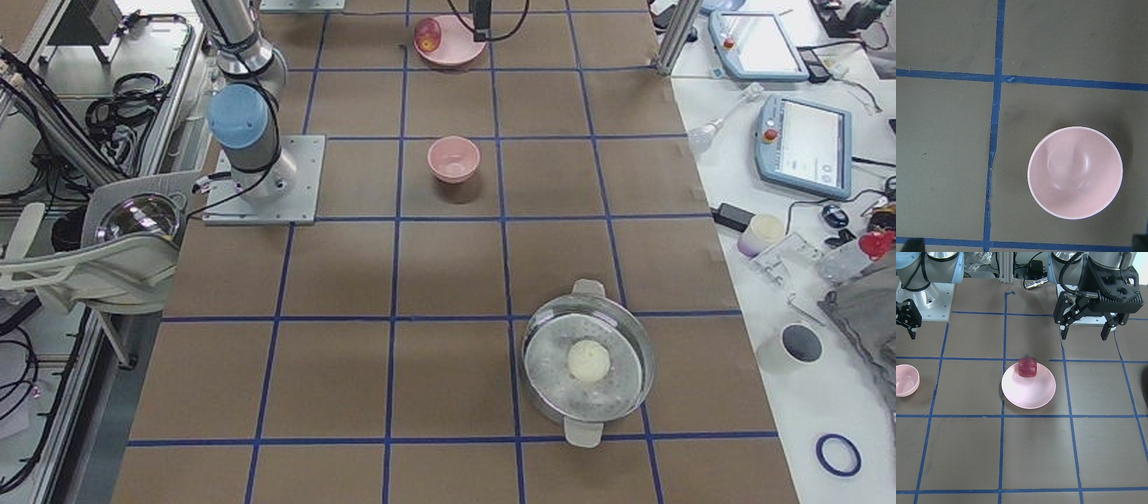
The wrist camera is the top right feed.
Question: Hey, is the bowl at <1075, 172> within 19 inches of your fingertips right now? (yes/no)
Answer: Yes

